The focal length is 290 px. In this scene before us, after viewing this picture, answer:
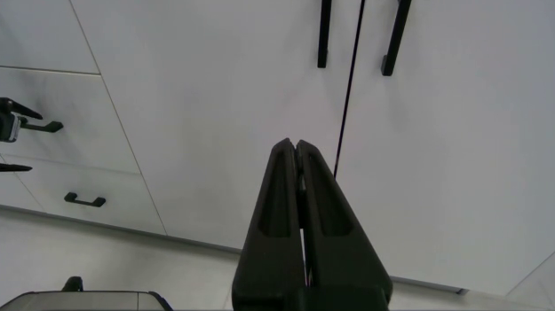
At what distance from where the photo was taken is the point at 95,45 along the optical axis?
420mm

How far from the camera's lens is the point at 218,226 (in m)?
0.648

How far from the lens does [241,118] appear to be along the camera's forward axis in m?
0.455

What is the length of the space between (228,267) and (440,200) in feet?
1.765

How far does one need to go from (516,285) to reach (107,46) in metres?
0.836

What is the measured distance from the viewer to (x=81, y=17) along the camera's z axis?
39.7 cm

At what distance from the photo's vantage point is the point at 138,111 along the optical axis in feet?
1.583

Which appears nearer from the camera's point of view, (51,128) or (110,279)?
(51,128)

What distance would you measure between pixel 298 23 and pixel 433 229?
1.352 ft

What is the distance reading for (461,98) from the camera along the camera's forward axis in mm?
345

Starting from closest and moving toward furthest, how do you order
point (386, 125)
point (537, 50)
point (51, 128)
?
point (537, 50) → point (386, 125) → point (51, 128)

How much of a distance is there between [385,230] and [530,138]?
0.855 ft

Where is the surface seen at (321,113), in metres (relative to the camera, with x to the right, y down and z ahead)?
(0.062, -0.058, 0.406)

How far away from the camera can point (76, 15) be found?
39.8 cm

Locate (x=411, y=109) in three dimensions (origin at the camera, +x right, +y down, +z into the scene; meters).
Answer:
(0.171, -0.059, 0.367)

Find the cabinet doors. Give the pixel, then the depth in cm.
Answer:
(214,86), 42.6 cm

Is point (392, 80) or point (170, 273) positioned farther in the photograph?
point (170, 273)

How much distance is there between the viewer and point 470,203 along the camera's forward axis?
1.459 ft
